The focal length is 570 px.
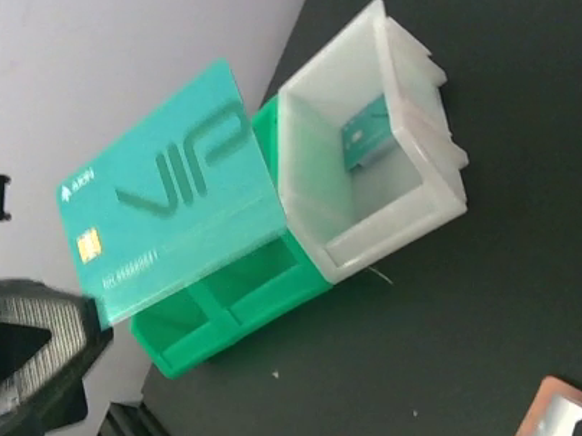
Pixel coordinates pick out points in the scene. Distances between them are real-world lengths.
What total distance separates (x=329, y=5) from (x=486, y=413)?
522mm

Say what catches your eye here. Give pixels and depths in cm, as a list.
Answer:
- teal credit card [162,192]: 16.6 cm
- green-and-white tray [304,184]: 44.1 cm

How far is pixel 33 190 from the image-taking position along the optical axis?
0.652 metres

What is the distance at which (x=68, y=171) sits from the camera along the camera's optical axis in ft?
2.200

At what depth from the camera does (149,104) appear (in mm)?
713

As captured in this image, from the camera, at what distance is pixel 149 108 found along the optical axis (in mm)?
714

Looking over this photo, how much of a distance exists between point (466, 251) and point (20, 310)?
0.900 ft

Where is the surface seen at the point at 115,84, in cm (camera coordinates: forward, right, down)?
(69.0, -21.2, -16.2)

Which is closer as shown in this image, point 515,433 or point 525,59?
point 515,433

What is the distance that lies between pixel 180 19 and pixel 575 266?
581 mm

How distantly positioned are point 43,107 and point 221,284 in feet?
1.071

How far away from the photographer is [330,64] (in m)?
0.473

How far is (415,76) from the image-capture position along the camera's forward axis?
0.419 m

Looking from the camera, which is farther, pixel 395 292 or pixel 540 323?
pixel 395 292

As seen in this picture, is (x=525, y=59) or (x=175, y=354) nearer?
(x=525, y=59)

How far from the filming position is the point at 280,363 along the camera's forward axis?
18.91 inches

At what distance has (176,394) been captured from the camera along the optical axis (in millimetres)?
602

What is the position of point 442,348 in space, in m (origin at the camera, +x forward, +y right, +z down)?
(0.354, 0.096, 0.083)
